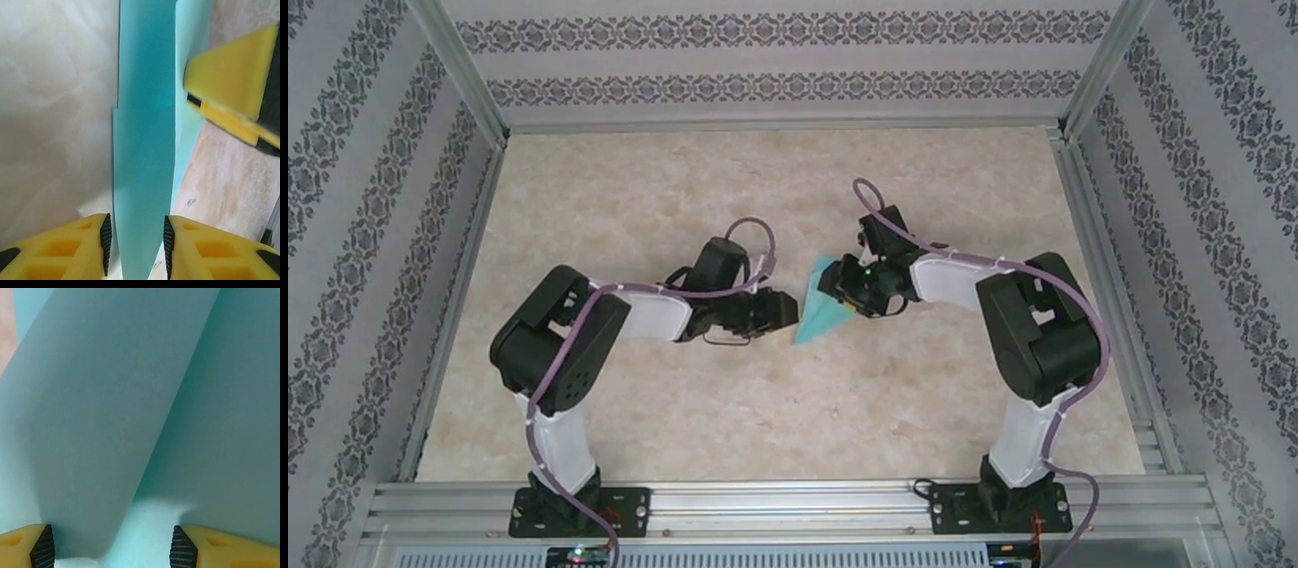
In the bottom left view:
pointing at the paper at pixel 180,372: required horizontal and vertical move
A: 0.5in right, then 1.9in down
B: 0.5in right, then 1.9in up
B
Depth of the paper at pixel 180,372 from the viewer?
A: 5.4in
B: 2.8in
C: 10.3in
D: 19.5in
B
